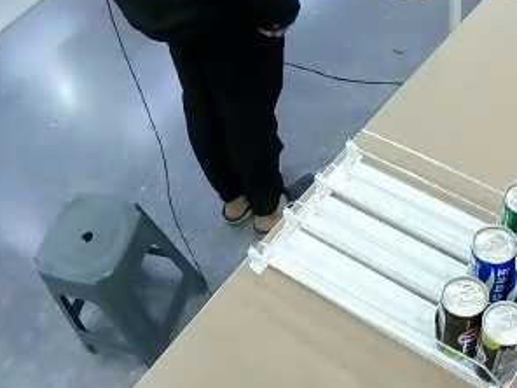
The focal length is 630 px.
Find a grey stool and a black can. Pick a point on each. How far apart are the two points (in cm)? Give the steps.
Grey stool: at (100, 238), depth ≈ 150.5 cm
Black can: at (465, 299), depth ≈ 66.1 cm
Offset in the image plane ≈ 76.8 cm
Depth offset = 150.5 - 66.1 = 84.4 cm
Straight-line distance = √(offset in the image plane² + depth offset²) = √(76.8² + 84.4²) = 114.1 cm
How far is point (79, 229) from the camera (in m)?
1.529
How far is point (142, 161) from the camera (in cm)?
221.9
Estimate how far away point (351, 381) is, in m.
0.757
